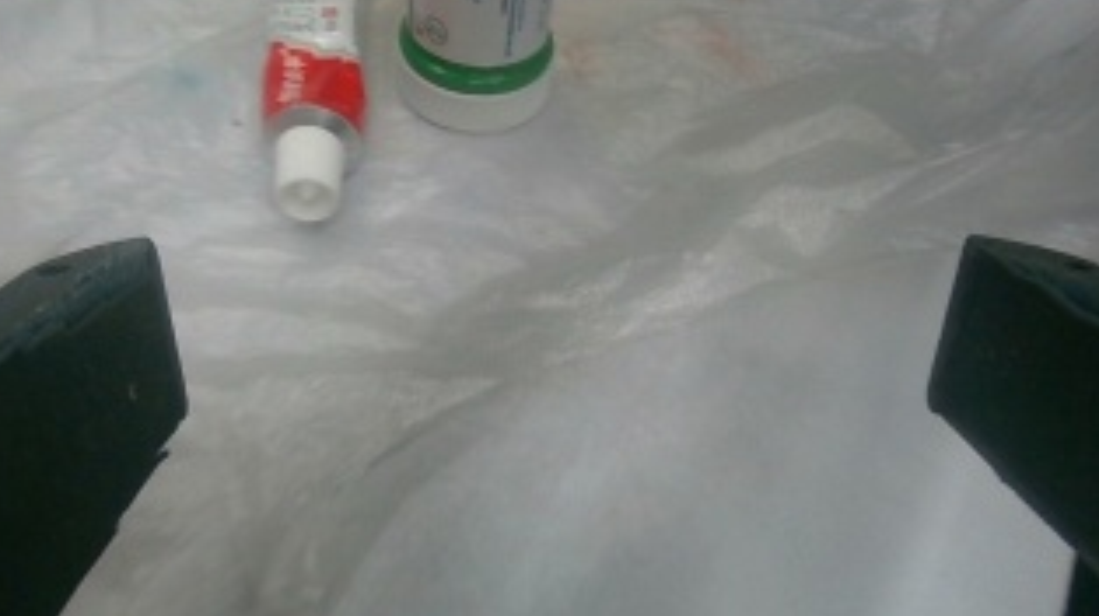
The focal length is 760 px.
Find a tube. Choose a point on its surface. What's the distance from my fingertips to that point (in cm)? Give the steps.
Where the fingertips would meet: pixel (552, 279), depth ≈ 10.8 cm
Tube: pixel (313, 99), depth ≈ 16.9 cm
Forward = object depth - fingertip depth = 16.9 - 10.8 = 6.1 cm
Right of the fingertips ≈ -5.1 cm
Down from the fingertips ≈ -4.3 cm
Total distance = sqrt(forward^2 + right^2 + down^2) = sqrt(6.1^2 + (-5.1)^2 + (-4.3)^2) = 9.0 cm
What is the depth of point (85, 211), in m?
0.167
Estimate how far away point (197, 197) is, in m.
0.172
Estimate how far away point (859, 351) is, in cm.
16.8
